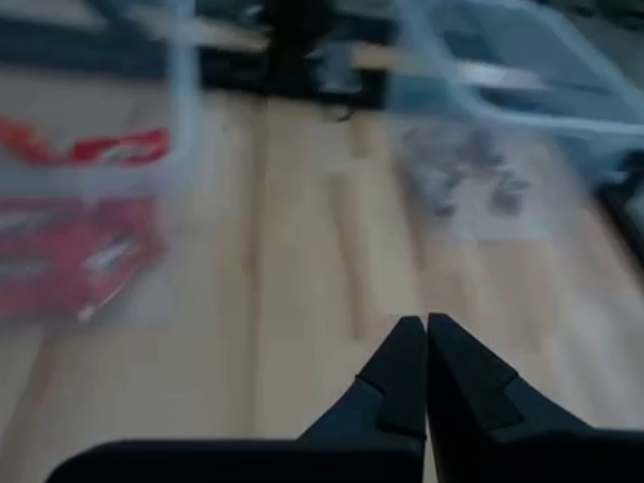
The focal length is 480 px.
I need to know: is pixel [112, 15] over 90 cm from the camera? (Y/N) N
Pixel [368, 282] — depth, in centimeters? Roughly 40.7 cm
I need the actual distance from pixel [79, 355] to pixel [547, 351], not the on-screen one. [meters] Roughly 0.348 m
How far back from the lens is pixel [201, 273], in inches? Roughly 15.3 in
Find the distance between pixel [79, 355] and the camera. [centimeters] Roughly 32.8 cm
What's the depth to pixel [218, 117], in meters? Roughly 0.539 m
